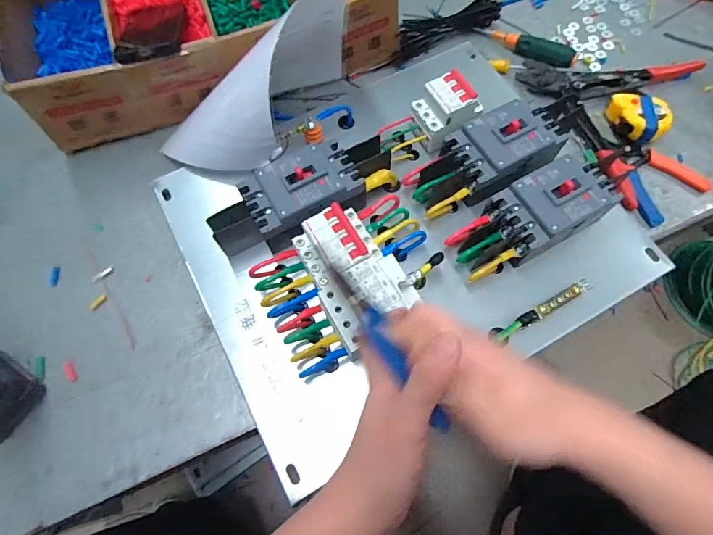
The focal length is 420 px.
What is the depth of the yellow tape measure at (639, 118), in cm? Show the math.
Endpoints: (605, 118), (674, 118)
Physical size ≈ 9.5 cm
Size in the image = 674 - 605 = 69 px
Depth = focal length × physical size / size in the image = 420 × 9.5 / 69 = 57.8 cm
